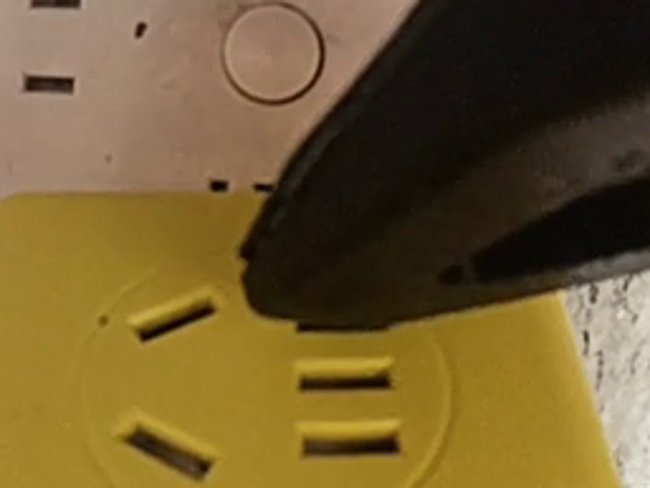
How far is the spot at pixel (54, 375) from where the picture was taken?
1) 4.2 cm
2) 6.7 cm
2
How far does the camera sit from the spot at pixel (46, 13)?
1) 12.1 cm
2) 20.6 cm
1
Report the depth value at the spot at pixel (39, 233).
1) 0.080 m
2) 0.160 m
1
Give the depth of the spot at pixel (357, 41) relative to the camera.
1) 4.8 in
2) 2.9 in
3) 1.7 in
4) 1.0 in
1
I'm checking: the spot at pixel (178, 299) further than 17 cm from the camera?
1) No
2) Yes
1
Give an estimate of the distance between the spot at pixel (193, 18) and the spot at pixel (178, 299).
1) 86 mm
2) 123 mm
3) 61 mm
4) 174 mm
3
